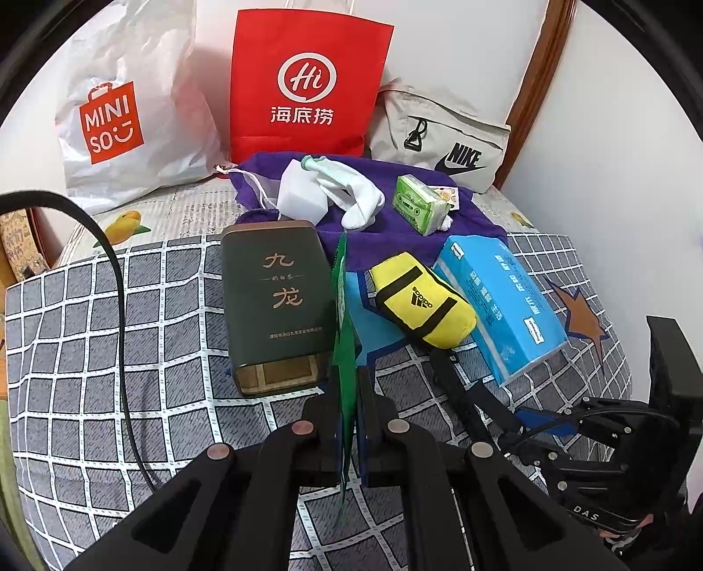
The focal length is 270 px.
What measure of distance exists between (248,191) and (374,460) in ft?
0.96

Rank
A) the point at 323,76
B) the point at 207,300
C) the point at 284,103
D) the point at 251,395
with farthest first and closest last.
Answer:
the point at 284,103 > the point at 323,76 > the point at 207,300 > the point at 251,395

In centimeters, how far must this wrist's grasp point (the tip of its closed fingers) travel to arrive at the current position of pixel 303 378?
7.4

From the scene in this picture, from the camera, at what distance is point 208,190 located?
323 mm

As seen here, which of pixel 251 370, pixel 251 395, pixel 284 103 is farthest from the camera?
pixel 284 103

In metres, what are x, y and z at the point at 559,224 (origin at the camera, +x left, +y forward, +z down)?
(-0.587, 0.552, -0.224)

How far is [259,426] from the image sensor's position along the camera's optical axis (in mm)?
165

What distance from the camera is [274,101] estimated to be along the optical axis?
1.005ft

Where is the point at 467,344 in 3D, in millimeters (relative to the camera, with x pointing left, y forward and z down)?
(-121, 251, 39)

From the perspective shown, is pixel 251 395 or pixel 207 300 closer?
pixel 251 395

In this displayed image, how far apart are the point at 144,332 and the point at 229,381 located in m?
0.09

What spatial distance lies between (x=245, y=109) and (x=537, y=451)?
52.1 centimetres

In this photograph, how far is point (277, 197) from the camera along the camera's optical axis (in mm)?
276

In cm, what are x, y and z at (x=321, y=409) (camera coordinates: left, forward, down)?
(0.9, 9.1, 3.7)

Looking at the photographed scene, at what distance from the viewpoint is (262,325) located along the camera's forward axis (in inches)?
5.88

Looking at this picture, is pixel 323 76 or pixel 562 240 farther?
pixel 562 240

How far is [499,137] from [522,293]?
0.46 m

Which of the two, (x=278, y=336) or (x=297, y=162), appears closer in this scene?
(x=278, y=336)

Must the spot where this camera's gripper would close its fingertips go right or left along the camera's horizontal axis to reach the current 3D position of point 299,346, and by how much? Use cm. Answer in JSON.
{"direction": "left", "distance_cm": 2.6}

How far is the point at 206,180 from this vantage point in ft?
1.11

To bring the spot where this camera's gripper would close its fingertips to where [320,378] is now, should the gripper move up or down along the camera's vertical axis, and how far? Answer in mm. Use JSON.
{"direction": "down", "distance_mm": 20}

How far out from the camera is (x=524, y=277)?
0.25 meters

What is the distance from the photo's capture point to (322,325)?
0.16 m

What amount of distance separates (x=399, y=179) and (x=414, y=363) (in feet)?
0.79

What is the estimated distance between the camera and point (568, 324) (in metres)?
0.30

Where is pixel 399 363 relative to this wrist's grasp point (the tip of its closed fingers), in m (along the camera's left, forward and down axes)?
(-0.045, 0.091, 0.015)

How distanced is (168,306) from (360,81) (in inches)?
15.58
